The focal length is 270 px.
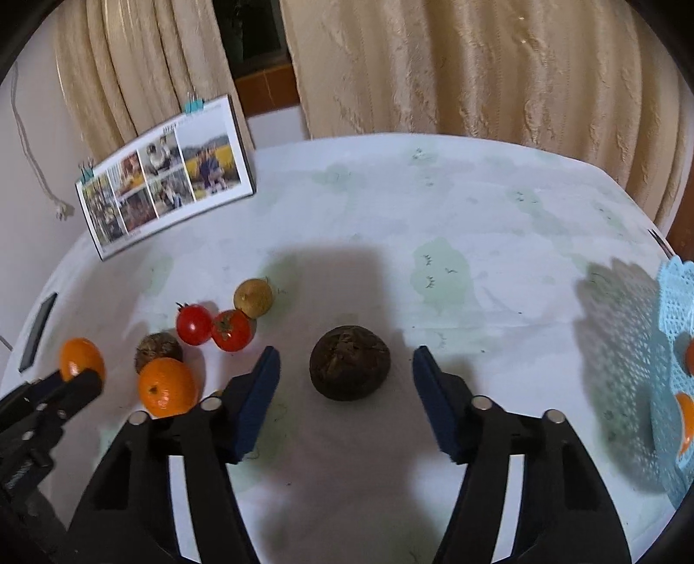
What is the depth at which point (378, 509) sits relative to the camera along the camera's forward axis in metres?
0.089

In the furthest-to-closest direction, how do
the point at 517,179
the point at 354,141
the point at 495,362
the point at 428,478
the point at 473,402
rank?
the point at 354,141
the point at 517,179
the point at 495,362
the point at 428,478
the point at 473,402

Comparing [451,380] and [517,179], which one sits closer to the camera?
[451,380]

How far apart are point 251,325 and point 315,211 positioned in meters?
0.139

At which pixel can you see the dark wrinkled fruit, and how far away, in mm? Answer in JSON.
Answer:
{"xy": [349, 362], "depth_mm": 122}

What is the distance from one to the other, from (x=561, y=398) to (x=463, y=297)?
0.093m

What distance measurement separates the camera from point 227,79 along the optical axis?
0.444 meters

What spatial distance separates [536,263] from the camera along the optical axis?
6.73 inches

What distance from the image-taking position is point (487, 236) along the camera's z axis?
0.199 metres

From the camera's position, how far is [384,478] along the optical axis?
100 millimetres

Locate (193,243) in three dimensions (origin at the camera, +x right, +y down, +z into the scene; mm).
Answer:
(-170, -46, 264)

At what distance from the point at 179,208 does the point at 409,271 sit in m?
0.307

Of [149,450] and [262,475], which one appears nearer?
[149,450]

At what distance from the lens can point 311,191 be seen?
0.290 meters

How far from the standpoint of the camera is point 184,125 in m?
0.251

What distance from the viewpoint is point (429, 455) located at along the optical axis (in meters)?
0.104

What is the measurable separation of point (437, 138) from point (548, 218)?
0.644 feet

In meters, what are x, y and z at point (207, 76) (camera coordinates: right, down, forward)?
(-0.305, -0.464, 0.399)
